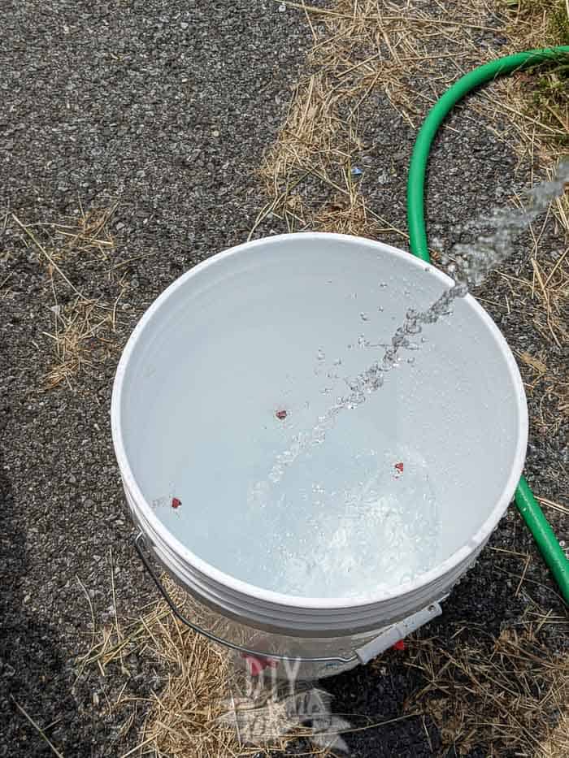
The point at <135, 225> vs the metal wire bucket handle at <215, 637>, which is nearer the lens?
It looks like the metal wire bucket handle at <215, 637> is nearer.

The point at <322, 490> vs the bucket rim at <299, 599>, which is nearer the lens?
It looks like the bucket rim at <299, 599> is nearer.

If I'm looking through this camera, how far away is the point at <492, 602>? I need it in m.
1.07 m.

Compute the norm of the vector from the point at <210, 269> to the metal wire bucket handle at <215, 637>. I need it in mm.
Close to 284 mm.

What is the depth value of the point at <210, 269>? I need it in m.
Its depth is about 0.86 m.

